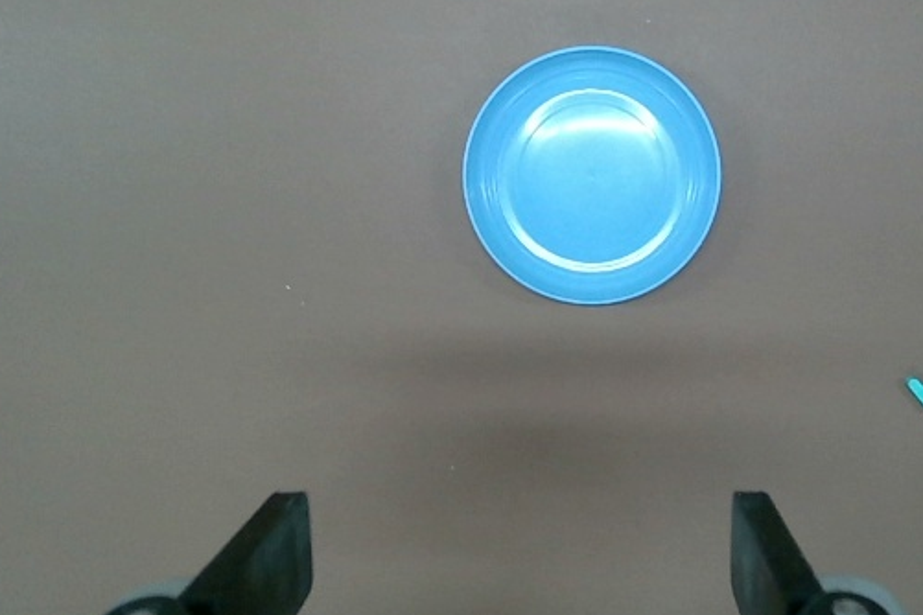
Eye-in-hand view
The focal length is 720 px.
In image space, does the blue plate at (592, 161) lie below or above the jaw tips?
Above
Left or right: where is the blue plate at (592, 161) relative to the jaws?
Right
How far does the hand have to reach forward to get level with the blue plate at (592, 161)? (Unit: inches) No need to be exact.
16 inches
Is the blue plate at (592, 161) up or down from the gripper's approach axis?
Up
